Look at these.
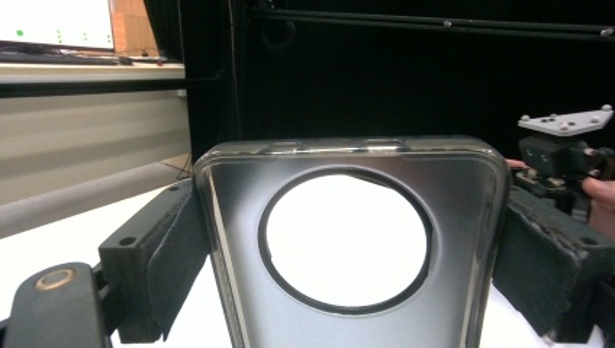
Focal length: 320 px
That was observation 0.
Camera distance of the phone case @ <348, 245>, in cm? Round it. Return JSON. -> {"result_cm": 9}
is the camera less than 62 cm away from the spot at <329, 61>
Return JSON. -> {"result": false}
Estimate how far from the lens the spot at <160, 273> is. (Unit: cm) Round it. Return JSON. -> {"result_cm": 7}
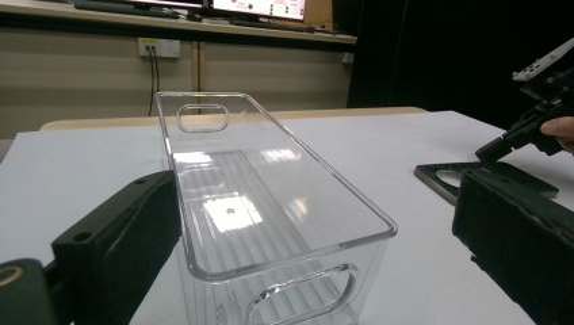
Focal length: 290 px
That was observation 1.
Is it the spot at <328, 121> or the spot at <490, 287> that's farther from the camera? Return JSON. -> {"result": "spot at <328, 121>"}
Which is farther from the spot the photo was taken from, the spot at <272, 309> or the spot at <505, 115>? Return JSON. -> {"result": "spot at <505, 115>"}
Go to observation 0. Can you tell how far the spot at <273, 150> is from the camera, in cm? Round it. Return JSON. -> {"result_cm": 8}
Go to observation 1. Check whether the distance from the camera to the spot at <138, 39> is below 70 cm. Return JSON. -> {"result": false}
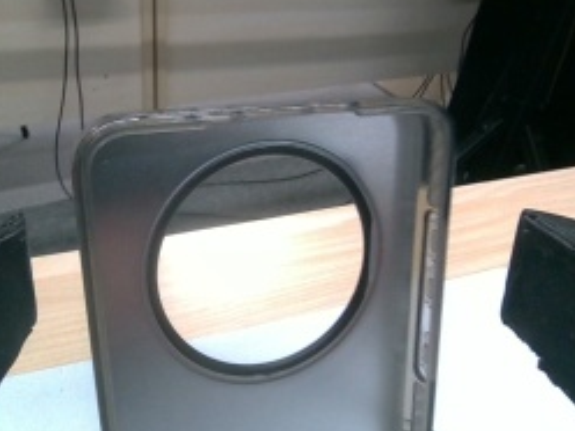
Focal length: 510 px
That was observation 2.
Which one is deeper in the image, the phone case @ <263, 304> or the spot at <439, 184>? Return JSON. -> {"result": "phone case @ <263, 304>"}
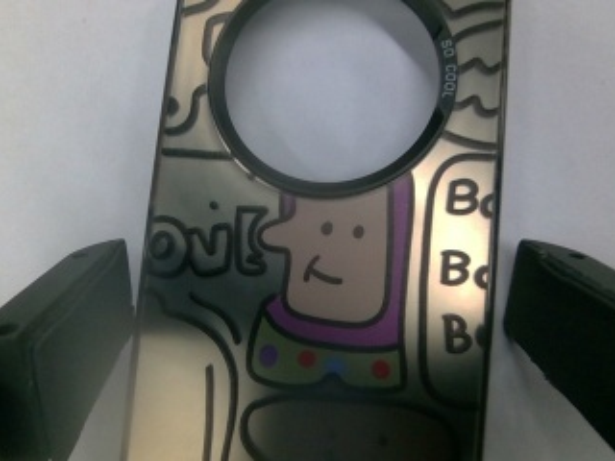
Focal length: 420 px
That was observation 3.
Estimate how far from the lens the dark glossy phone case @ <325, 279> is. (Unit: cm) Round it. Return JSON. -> {"result_cm": 9}
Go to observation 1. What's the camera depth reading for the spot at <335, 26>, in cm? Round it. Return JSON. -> {"result_cm": 231}
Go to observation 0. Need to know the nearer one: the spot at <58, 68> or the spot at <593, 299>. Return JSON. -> {"result": "spot at <593, 299>"}
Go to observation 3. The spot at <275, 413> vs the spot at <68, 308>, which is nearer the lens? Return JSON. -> {"result": "spot at <68, 308>"}
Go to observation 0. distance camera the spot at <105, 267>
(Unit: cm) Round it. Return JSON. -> {"result_cm": 6}
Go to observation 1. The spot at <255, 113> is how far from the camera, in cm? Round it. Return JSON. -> {"result_cm": 31}
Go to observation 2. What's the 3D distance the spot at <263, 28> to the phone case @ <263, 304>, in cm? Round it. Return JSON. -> {"result_cm": 128}
